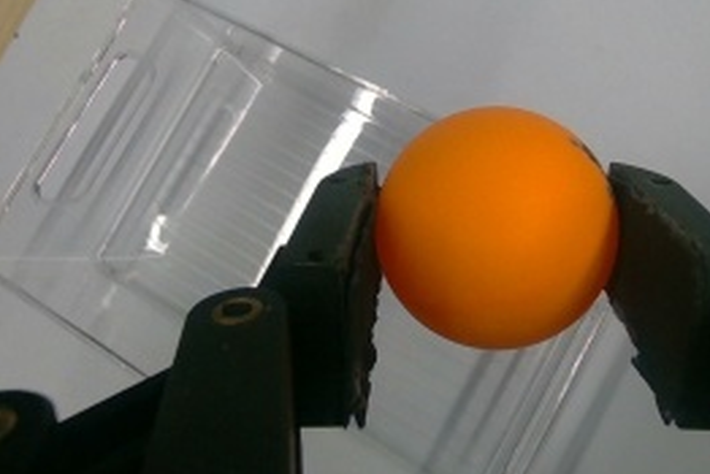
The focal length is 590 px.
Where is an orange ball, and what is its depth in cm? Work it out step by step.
Pixel: (494, 223)
Endpoints: (378, 227), (616, 227)
Size in the image = 616 - 378 = 238 px
Physical size ≈ 3.4 cm
Depth = focal length × physical size / size in the image = 590 × 3.4 / 238 = 8.4 cm
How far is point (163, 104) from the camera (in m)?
0.358
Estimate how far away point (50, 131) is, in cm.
36.0
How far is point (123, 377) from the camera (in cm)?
33.9
